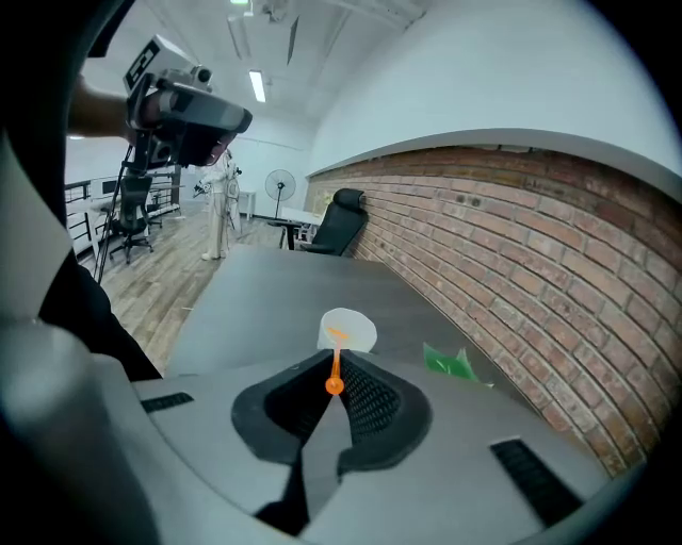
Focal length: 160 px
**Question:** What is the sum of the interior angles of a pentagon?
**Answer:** 540 degrees

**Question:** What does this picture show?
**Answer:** A gripper holds a small orange stick near a white cup on a dark table, beside a brick wall in a bright workspace.

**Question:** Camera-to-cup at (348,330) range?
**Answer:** 12.1 in

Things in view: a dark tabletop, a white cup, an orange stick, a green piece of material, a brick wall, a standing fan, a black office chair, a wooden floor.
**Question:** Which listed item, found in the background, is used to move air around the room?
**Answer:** Fan

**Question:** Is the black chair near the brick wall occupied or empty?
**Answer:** It is empty

